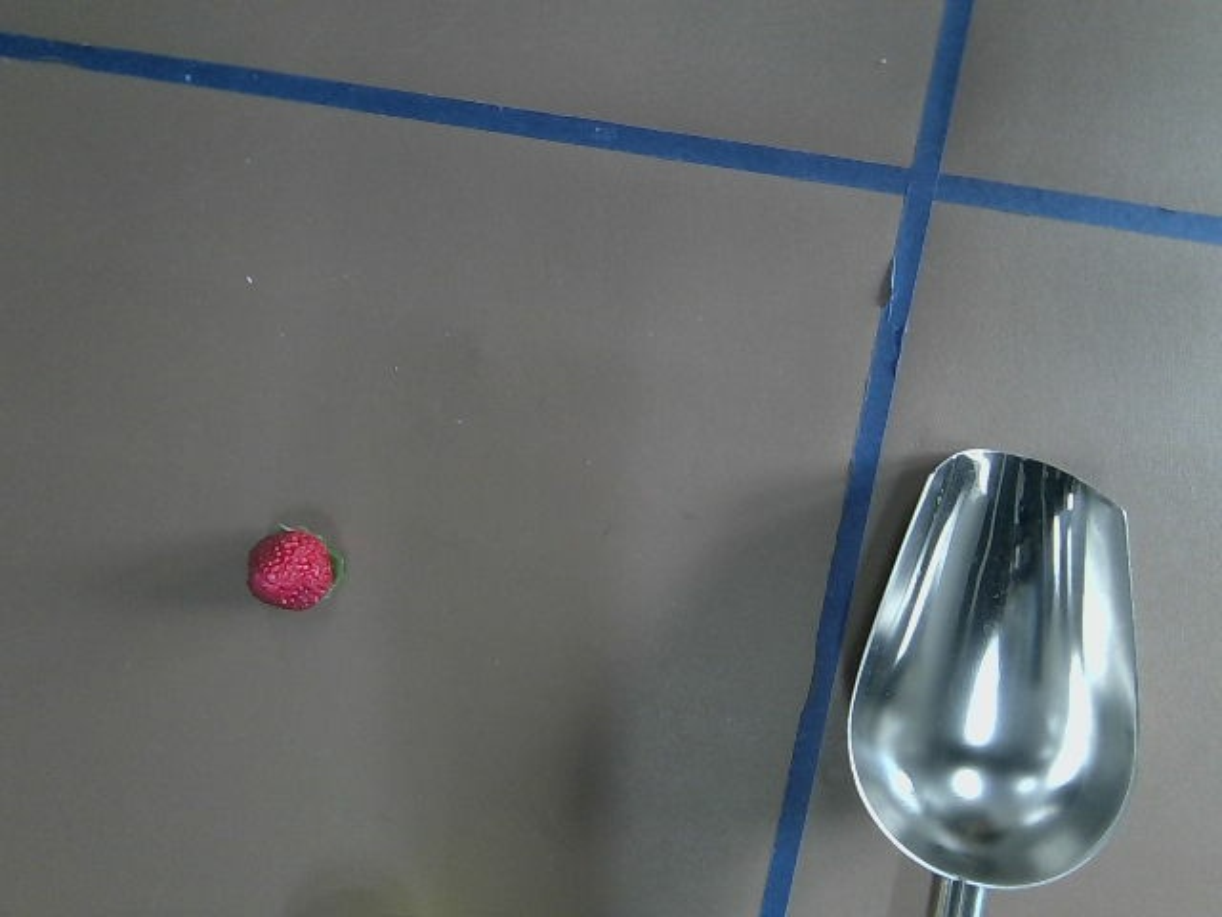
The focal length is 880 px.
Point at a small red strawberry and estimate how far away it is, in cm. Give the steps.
Pixel: (294, 572)
Edges: (260, 543), (321, 598)
Size in the image = sqrt((321 - 260)^2 + (598 - 543)^2) = 82 px
Real size ≈ 3.1 cm
Depth = focal length * real size / size in the image = 880 * 3.1 / 82 = 33.3 cm
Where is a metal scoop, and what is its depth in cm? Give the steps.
Pixel: (995, 696)
Edges: (856, 683), (1135, 683)
Size in the image = 1135 - 856 = 279 px
Real size ≈ 9.8 cm
Depth = focal length * real size / size in the image = 880 * 9.8 / 279 = 30.9 cm
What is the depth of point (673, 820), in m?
0.355
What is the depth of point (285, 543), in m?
0.340
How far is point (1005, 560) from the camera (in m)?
0.318
